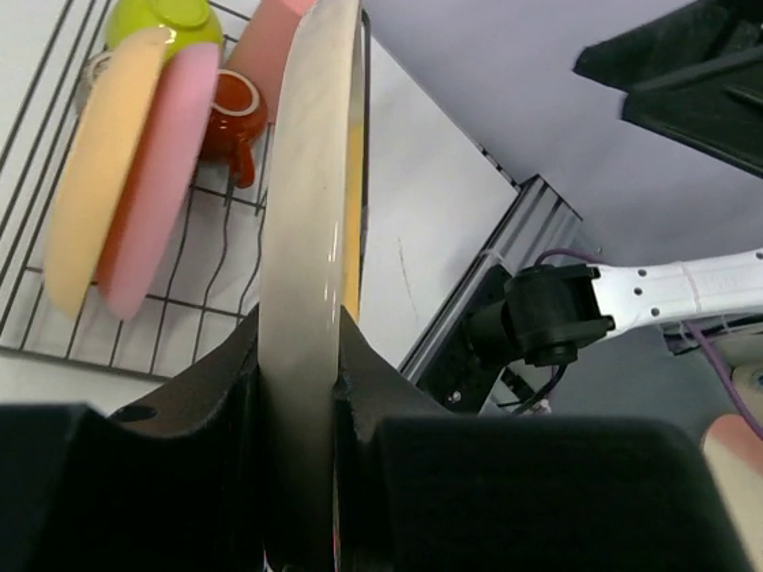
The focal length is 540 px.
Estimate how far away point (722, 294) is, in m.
0.449
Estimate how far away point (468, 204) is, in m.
0.671
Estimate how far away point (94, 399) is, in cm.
39.8
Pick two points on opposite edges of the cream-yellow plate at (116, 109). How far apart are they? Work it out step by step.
True size ≈ 16.9 cm
Edges: (52, 302), (142, 30)
Apparent size = sqrt((142 - 52)^2 + (302 - 30)^2) = 287 px
